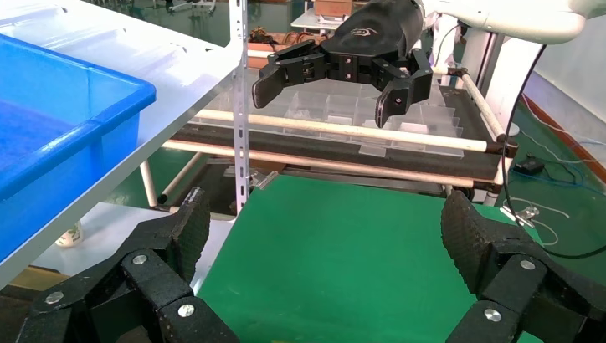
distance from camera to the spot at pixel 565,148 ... 114.6 inches
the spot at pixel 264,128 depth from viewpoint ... 43.9 inches
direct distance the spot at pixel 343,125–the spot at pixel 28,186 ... 33.2 inches
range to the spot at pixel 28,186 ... 9.9 inches
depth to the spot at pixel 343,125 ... 40.4 inches
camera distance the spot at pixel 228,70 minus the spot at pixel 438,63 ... -35.0 inches
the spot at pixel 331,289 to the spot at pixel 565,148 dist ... 123.0 inches
